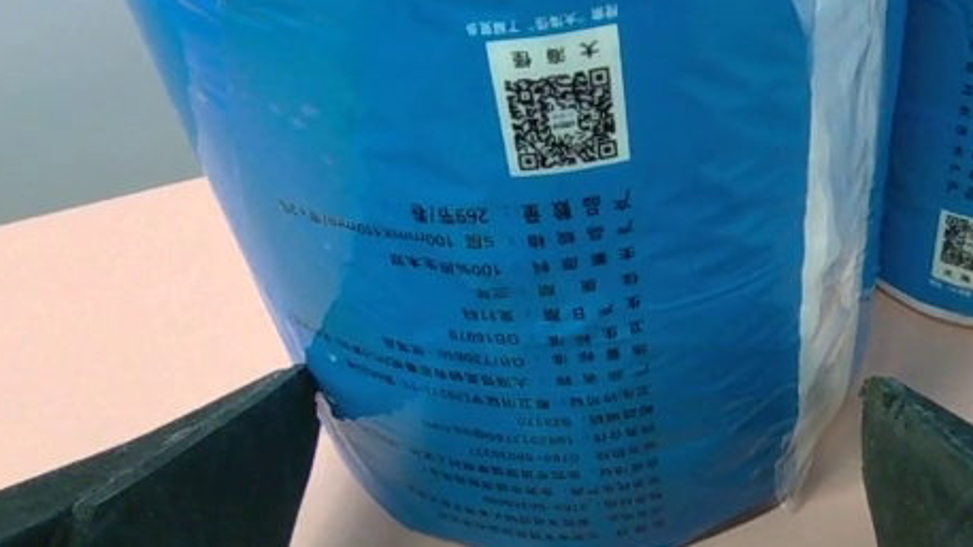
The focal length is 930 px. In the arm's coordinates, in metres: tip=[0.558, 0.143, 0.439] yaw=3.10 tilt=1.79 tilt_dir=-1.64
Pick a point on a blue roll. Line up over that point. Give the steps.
Blue roll: pixel (550, 199)
Spot straight below the gripper: (581, 394)
Error right in the picture ≈ 0.006 m (as if seen from straight overhead; perspective puts the point's pixel left of the landing spot)
Error up in the picture ≈ -0.022 m (as if seen from straight overhead; perspective puts the point's pixel above the landing spot)
Picture right, in the arm's axes = (cos(yaw), sin(yaw)) = (cos(3.10), sin(3.10)) = (-0.999, 0.042)
Picture up, in the arm's axes = (-sin(yaw), cos(yaw)) = (-0.042, -0.999)
Move = error right × picture right + error up × picture up = 0.006 × (-0.999, 0.042) + (-0.022) × (-0.042, -0.999) = (-0.005, 0.022) m
New position = tip + move = (0.558, 0.143) + (-0.005, 0.022) = (0.553, 0.165) m
Length of the move = √((-0.005)² + 0.022²) = 0.023 m
Already lined up (within 0.02 m)? 0.023 ≥ 0.02, so no
